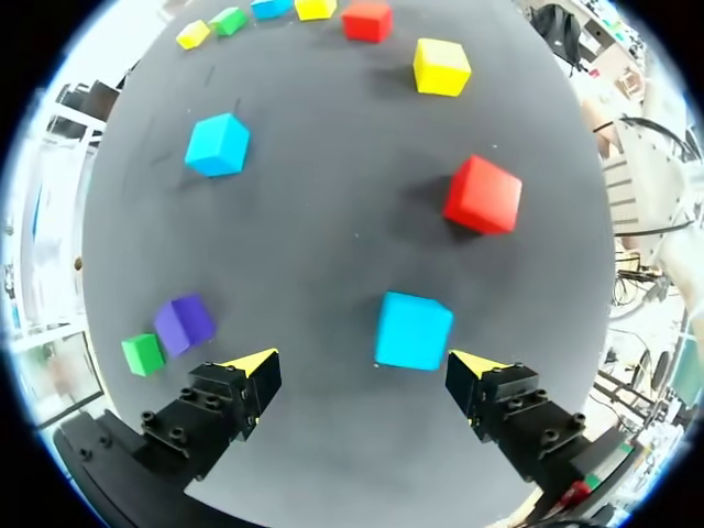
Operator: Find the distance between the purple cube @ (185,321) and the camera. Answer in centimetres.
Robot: 11.0 cm.
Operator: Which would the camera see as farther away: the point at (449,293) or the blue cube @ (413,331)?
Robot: The point at (449,293).
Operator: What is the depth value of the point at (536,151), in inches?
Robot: 4.7 in.
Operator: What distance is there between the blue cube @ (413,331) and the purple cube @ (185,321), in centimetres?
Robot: 13.3 cm.
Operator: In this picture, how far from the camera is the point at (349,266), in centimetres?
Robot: 12.8 cm.
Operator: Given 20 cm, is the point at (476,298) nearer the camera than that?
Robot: Yes.
